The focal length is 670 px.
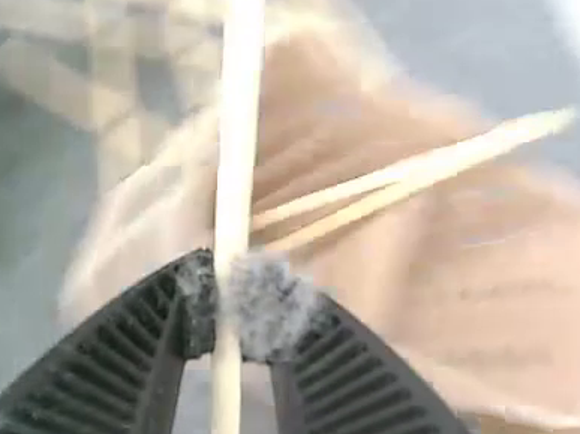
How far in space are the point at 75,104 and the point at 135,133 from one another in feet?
0.102

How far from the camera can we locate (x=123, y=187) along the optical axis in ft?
1.045

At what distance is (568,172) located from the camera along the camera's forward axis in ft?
1.446

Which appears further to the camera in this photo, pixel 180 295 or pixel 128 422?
pixel 180 295

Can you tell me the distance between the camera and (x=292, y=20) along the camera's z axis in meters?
0.381

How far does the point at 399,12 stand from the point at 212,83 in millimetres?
136

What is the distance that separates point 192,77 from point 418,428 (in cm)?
28.2

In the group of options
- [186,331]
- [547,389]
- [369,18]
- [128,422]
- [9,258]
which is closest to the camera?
[128,422]

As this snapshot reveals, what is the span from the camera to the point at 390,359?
0.106m

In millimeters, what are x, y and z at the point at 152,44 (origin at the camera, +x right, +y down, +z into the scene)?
(-71, -89, 339)

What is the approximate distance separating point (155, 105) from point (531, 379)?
20.9cm

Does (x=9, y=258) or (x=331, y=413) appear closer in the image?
(x=331, y=413)

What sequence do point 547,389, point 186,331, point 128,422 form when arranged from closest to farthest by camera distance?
point 128,422 → point 186,331 → point 547,389

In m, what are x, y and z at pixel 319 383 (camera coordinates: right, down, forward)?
(0.004, 0.025, 0.103)

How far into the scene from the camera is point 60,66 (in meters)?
0.315

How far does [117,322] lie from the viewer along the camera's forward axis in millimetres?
111

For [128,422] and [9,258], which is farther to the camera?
[9,258]

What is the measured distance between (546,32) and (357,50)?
15.5 cm

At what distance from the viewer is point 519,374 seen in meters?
0.243

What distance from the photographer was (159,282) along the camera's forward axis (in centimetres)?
12.3

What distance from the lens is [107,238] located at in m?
0.311

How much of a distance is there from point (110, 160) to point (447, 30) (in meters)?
0.231

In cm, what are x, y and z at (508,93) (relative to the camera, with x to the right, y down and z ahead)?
(14.0, -7.9, 43.2)
